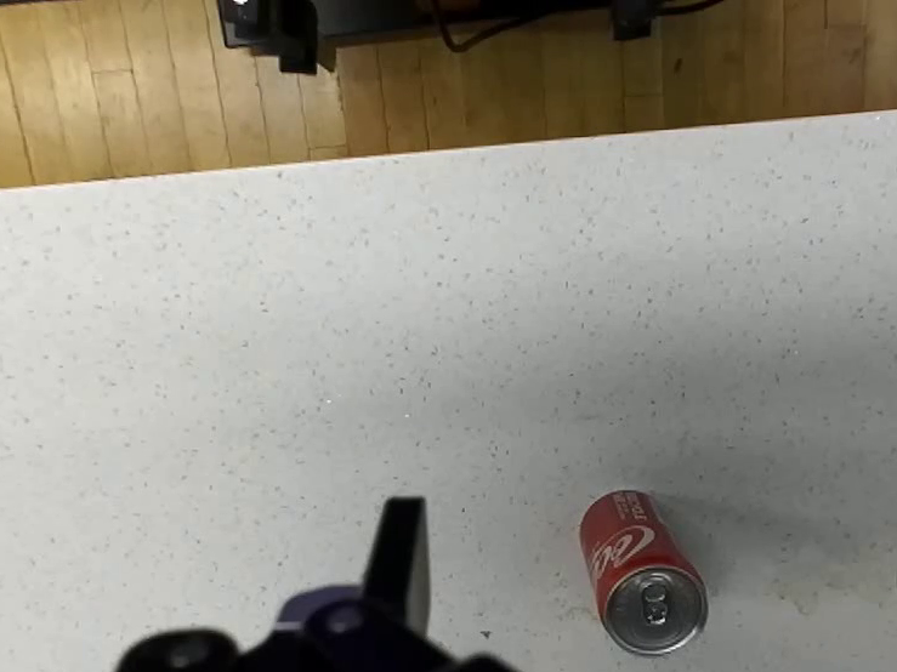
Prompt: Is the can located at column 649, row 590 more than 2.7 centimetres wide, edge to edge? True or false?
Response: true

